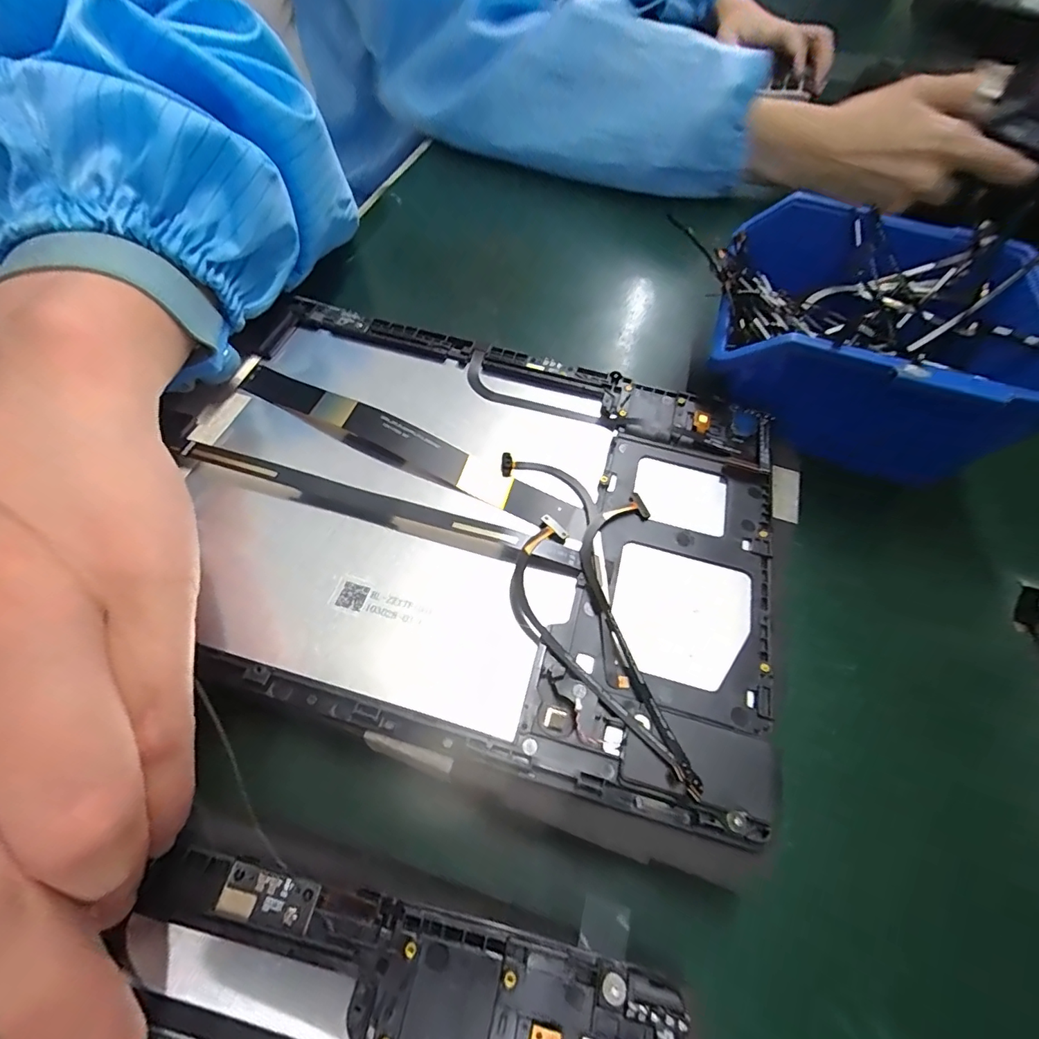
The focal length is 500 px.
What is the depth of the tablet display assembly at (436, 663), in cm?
16.5
